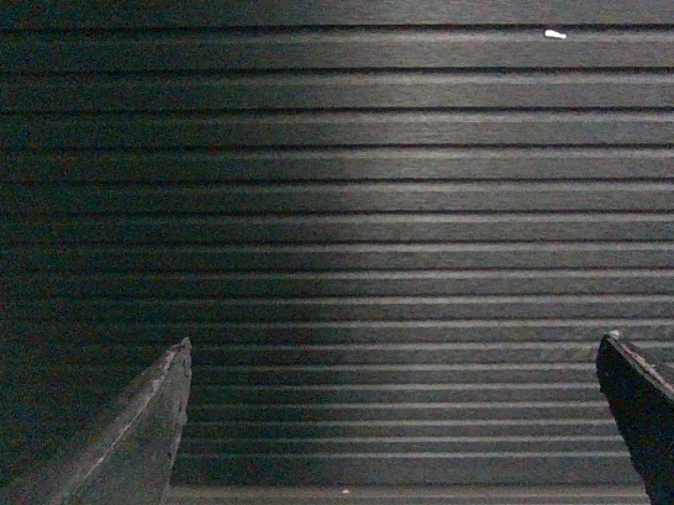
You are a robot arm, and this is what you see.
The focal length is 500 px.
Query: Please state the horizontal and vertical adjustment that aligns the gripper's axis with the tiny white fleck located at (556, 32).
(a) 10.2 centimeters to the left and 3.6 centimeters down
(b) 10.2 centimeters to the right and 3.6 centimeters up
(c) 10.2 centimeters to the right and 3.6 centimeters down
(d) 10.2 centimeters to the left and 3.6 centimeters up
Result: b
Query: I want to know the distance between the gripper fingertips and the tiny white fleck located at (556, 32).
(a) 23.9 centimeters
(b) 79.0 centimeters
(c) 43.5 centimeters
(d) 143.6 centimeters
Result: a
